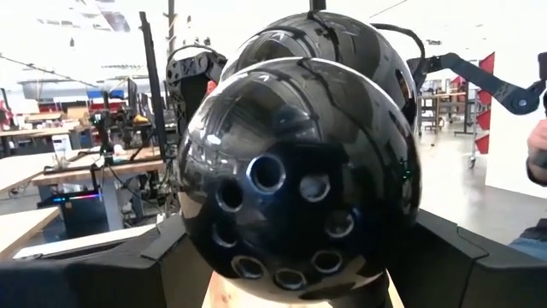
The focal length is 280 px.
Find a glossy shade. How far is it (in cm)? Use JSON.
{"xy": [299, 162], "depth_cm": 6.5}
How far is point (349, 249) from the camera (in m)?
0.07
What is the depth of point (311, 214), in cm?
6.6
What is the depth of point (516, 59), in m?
2.59
